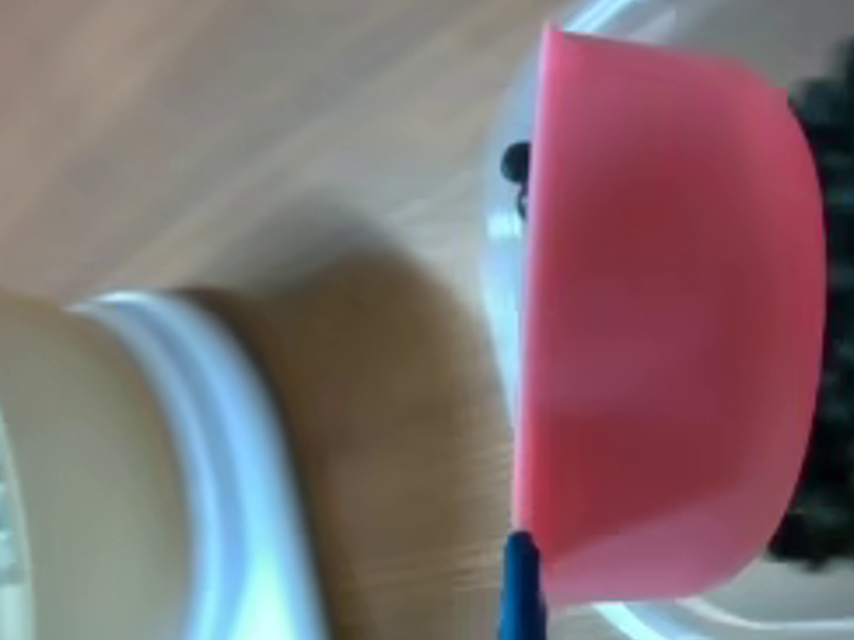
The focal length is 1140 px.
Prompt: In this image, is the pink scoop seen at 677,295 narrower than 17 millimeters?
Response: No.

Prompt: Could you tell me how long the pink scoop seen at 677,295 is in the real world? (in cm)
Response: 6.2 centimeters.

